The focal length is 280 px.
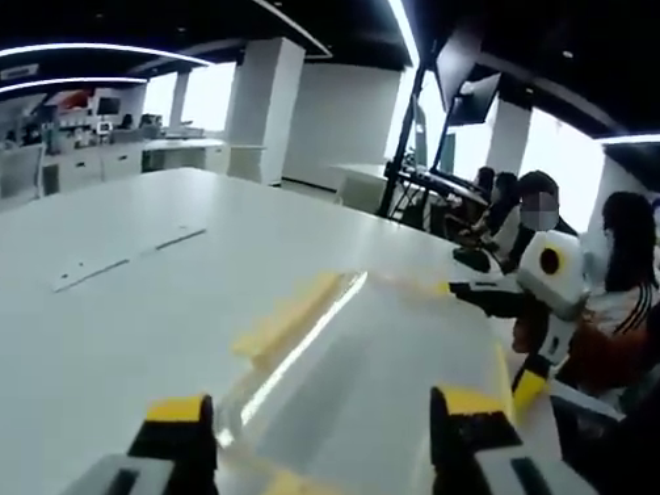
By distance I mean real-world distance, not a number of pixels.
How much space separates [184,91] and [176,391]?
6510 mm

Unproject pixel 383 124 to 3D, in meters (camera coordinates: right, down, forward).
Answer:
(0.894, -2.047, 4.207)

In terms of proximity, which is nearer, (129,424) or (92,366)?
(129,424)

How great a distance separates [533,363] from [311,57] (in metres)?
5.312

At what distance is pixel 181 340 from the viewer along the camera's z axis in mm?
217

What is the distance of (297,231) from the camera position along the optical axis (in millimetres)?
541

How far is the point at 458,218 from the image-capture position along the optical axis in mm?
2111

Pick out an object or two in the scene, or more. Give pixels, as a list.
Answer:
- white table (53, 349)

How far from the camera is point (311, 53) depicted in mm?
3961

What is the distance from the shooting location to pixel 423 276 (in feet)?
1.520

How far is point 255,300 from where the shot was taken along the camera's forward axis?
0.995 ft

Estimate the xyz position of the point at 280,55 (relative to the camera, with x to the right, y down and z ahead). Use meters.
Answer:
(-0.690, -2.833, 3.308)

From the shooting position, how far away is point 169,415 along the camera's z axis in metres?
0.074

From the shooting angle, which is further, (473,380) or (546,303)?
(473,380)

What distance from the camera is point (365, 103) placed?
420.4 cm

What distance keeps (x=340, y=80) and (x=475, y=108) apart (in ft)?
12.133

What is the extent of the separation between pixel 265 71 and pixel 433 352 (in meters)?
4.314
